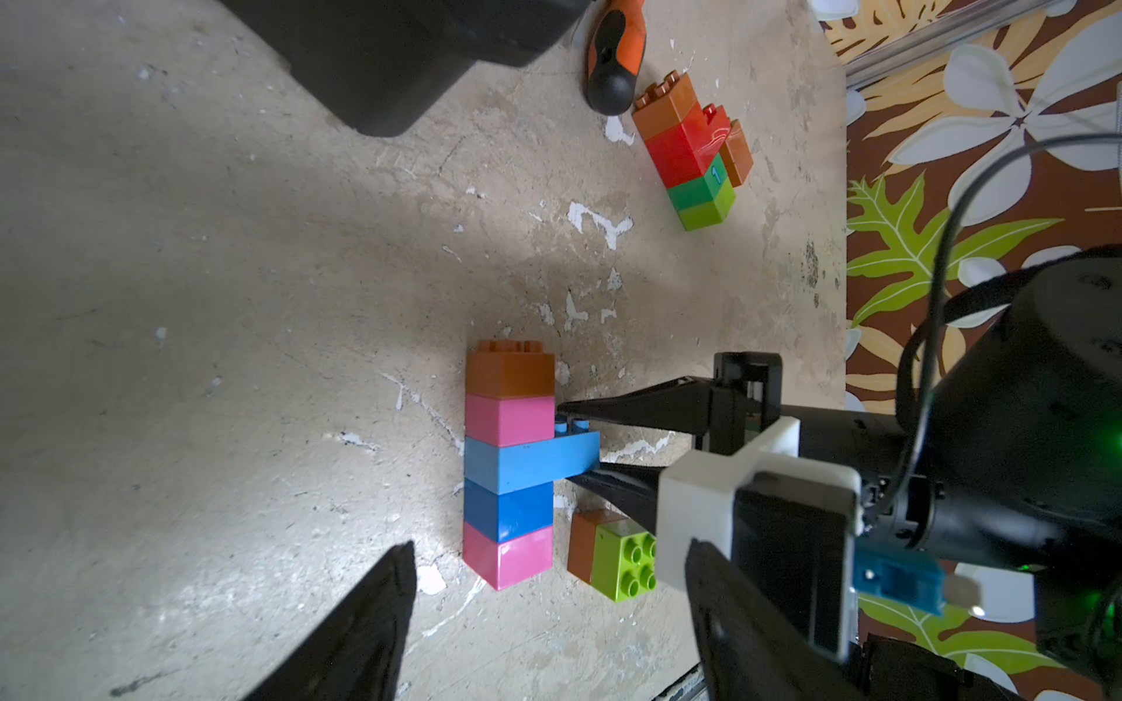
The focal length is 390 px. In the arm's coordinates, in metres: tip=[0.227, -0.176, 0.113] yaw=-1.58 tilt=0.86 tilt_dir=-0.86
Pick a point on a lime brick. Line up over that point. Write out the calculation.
Lime brick: pixel (622, 562)
Where the gripper would land: (403, 476)
Error right in the picture ≈ 0.105 m
Error up in the picture ≈ -0.054 m
Picture right, in the arm's axes = (cos(yaw), sin(yaw)) = (cos(-1.58), sin(-1.58)) = (-0.009, -1.000)
Picture up, in the arm's axes = (-sin(yaw), cos(yaw)) = (1.000, -0.009)
Move = error right · picture right + error up · picture up = 0.105 · (-0.009, -1.000) + (-0.054) · (1.000, -0.009) = (-0.055, -0.105) m
Target = tip + move = (0.227, -0.176) + (-0.055, -0.105) = (0.172, -0.281) m
Distance to move = √((-0.055)² + (-0.105)²) = 0.119 m
Lined up before moving (within 0.02 m)? 0.119 ≥ 0.02, so no
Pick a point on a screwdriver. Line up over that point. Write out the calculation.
Screwdriver: pixel (612, 55)
Where the gripper would land: (403, 476)
Error right in the picture ≈ 0.105 m
Error up in the picture ≈ 0.214 m
Picture right, in the arm's axes = (cos(yaw), sin(yaw)) = (cos(-1.58), sin(-1.58)) = (-0.009, -1.000)
Picture up, in the arm's axes = (-sin(yaw), cos(yaw)) = (1.000, -0.009)
Move = error right · picture right + error up · picture up = 0.105 · (-0.009, -1.000) + 0.214 · (1.000, -0.009) = (0.213, -0.107) m
Target = tip + move = (0.227, -0.176) + (0.213, -0.107) = (0.440, -0.283) m
Distance to move = √(0.213² + (-0.107)²) = 0.238 m
Lined up before moving (within 0.02 m)? 0.238 ≥ 0.02, so no
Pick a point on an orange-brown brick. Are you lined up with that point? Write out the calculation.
Orange-brown brick: pixel (583, 541)
Where the gripper would land: (403, 476)
Error right in the picture ≈ 0.102 m
Error up in the picture ≈ -0.051 m
Picture right, in the arm's axes = (cos(yaw), sin(yaw)) = (cos(-1.58), sin(-1.58)) = (-0.009, -1.000)
Picture up, in the arm's axes = (-sin(yaw), cos(yaw)) = (1.000, -0.009)
Move = error right · picture right + error up · picture up = 0.102 · (-0.009, -1.000) + (-0.051) · (1.000, -0.009) = (-0.052, -0.102) m
Target = tip + move = (0.227, -0.176) + (-0.052, -0.102) = (0.175, -0.278) m
Distance to move = √((-0.052)² + (-0.102)²) = 0.114 m
Lined up (within 0.02 m)? 0.114 ≥ 0.02, so no
